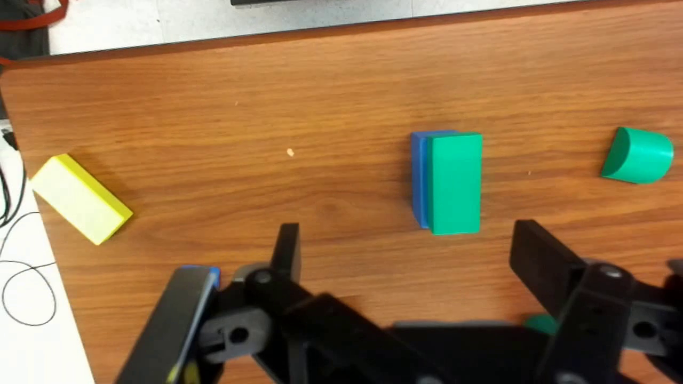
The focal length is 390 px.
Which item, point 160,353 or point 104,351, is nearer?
point 160,353

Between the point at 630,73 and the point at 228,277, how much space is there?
31.5 cm

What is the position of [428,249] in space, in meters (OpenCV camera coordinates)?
(0.065, 0.043, 0.293)

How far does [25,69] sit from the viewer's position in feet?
0.857

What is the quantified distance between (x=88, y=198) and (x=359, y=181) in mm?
188

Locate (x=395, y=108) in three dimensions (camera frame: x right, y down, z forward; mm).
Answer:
(36, -58, 264)

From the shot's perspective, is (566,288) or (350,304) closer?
(566,288)

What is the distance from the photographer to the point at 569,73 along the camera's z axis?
0.256 meters

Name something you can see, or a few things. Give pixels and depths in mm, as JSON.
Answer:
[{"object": "blue block", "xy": [419, 181], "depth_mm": 253}, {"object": "green block", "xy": [454, 184], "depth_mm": 231}]

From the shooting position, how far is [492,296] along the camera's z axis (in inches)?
11.94

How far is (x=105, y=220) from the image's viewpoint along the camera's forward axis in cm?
27.5

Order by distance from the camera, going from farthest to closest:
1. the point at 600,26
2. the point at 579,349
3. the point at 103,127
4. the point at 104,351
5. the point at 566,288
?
the point at 104,351 > the point at 103,127 > the point at 600,26 > the point at 566,288 > the point at 579,349

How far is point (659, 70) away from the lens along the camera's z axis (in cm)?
25.4

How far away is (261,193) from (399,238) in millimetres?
107

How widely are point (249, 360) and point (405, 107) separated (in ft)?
0.777

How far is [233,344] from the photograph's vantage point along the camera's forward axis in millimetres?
113

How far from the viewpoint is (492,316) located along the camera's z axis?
1.011 feet

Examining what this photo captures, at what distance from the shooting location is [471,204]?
233 millimetres
